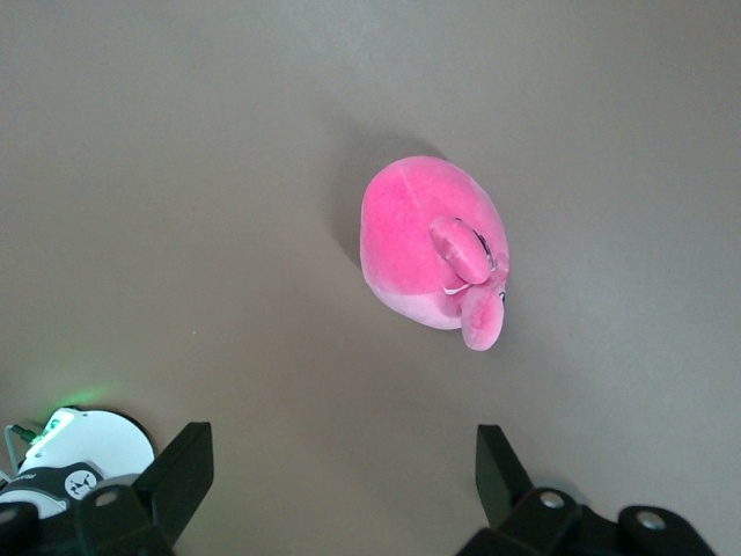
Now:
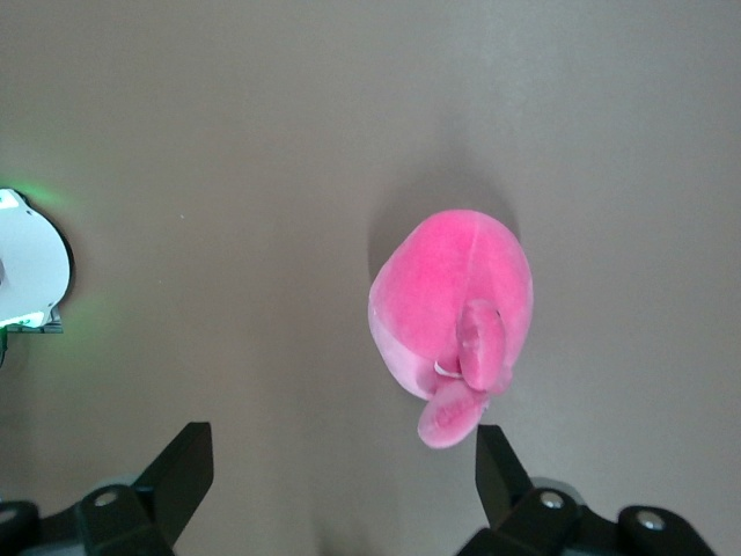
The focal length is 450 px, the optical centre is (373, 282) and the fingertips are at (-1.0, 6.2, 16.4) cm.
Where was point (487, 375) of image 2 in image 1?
[479, 266]
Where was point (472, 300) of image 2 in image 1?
[431, 223]
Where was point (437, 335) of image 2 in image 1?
[429, 268]
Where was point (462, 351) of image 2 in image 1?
[451, 264]
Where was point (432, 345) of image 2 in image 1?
[432, 278]
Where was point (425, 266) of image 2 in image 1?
[385, 227]
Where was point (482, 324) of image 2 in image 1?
[448, 234]
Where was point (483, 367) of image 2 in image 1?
[471, 262]
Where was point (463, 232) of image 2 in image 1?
[394, 182]
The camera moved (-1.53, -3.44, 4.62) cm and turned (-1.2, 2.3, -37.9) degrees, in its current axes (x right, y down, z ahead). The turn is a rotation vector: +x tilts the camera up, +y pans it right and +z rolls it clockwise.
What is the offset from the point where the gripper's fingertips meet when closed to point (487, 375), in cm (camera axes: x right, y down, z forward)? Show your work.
Match in image 1: (479, 266)
Lens distortion: small
With the camera's turn undone = (479, 266) rotated by (1.2, -2.3, 37.9) degrees = (452, 320)
Shift in y = 320 - 375 = -55 px
Pixels from centre = 320 - 282 = 38 px
Depth = (focal length * move down - pixels from centre * move ahead) / shift = (450 * (-3.44) - 38 * 4.62) / (-55) = (-1548 - 175.56) / (-55) = -1723.56 / (-55) = 31.3 cm
Right of the camera = (x - centre x) * depth / focal length = (487 - 373) * 31.3 / 450 = 7.9 cm
Down from the camera = (y - centre y) * depth / focal length = (375 - 282) * 31.3 / 450 = 6.5 cm
Offset = (right, down, depth) - fingertips = (7.9, 6.5, 31.3) - (-1.0, 6.2, 16.4) = (8.9, 0.3, 14.9) cm
Between the fingers? no
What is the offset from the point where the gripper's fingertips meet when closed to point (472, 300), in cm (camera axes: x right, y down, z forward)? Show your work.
Match in image 1: (431, 223)
Lens distortion: small
With the camera's turn undone = (431, 223) rotated by (1.2, -2.3, 37.9) degrees = (441, 257)
Shift in y = 257 - 300 = -43 px
Pixels from centre = 257 - 282 = -25 px
Depth = (focal length * move down - pixels from centre * move ahead) / shift = (450 * (-3.44) - (-25) * 4.62) / (-43) = (-1548 - (-115.5)) / (-43) = -1432.5 / (-43) = 33.3 cm
Right of the camera = (x - centre x) * depth / focal length = (472 - 373) * 33.3 / 450 = 7.3 cm
Down from the camera = (y - centre y) * depth / focal length = (300 - 282) * 33.3 / 450 = 1.3 cm
Offset = (right, down, depth) - fingertips = (7.3, 1.3, 33.3) - (-1.0, 6.2, 16.4) = (8.3, -4.9, 16.9) cm
Between the fingers? no
